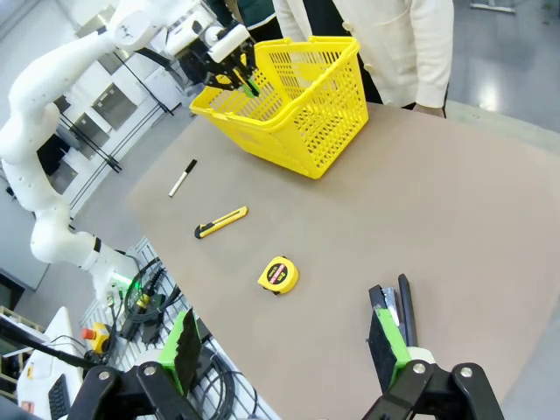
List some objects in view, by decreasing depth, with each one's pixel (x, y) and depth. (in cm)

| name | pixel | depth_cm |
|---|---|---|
| black keyboard | [59, 406] | 73.3 |
| yellow utility knife | [202, 231] | 70.9 |
| yellow tape measure | [281, 274] | 51.8 |
| yellow plastic basket | [311, 103] | 51.5 |

